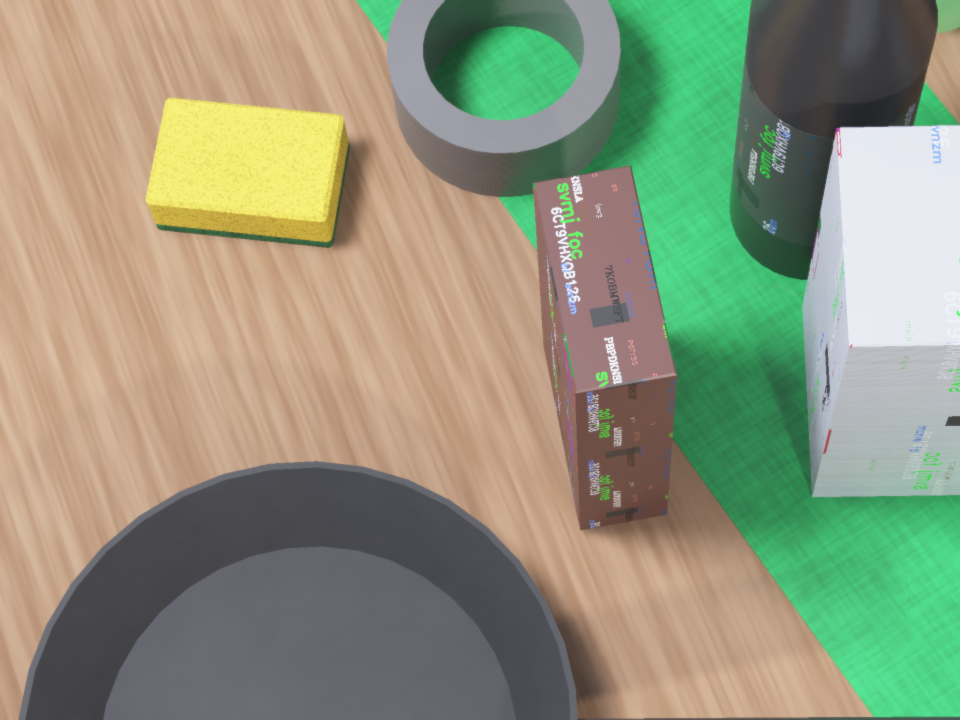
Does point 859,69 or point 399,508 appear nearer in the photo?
point 859,69

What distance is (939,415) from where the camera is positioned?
1024 millimetres

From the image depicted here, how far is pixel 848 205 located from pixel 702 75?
24.9cm

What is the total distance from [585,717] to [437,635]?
0.075 meters

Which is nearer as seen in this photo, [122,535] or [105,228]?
[122,535]

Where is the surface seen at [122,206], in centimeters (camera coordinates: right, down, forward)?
(-17.3, -7.4, 119.7)

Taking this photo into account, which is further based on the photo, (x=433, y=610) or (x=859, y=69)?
(x=433, y=610)

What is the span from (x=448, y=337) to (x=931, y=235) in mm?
278

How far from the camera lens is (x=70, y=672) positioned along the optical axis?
1085 millimetres

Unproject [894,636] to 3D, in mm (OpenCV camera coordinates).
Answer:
(184, 123, 1101)

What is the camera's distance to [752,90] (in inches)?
40.84

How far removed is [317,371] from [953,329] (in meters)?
0.333

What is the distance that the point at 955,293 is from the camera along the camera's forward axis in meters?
0.957

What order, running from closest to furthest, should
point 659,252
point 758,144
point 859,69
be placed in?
point 859,69, point 758,144, point 659,252

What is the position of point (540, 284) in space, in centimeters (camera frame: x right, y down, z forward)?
(2.6, -3.3, 108.0)

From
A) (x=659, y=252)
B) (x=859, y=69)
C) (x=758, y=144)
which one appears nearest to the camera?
(x=859, y=69)

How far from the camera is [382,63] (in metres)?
1.219

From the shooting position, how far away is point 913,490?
111.6cm

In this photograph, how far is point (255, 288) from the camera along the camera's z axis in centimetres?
117.8

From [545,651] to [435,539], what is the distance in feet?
0.242

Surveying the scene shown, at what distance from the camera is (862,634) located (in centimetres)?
110.2

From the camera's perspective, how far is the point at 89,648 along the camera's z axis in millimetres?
1094

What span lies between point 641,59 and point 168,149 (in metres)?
0.235
